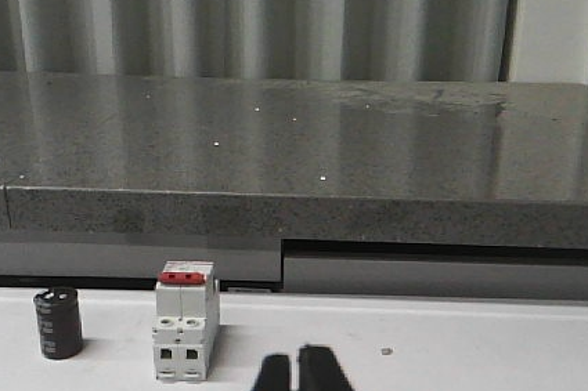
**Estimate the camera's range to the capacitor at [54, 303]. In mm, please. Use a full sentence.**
In this image, the depth of the capacitor at [54, 303] is roughly 483 mm.

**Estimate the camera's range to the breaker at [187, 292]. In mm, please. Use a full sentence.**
In this image, the depth of the breaker at [187, 292] is roughly 467 mm.

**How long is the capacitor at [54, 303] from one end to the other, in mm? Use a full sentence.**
Measured along its longest side, the capacitor at [54, 303] is about 52 mm.

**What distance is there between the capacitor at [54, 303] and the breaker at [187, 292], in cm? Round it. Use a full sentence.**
The direct distance between the capacitor at [54, 303] and the breaker at [187, 292] works out to 10 cm.

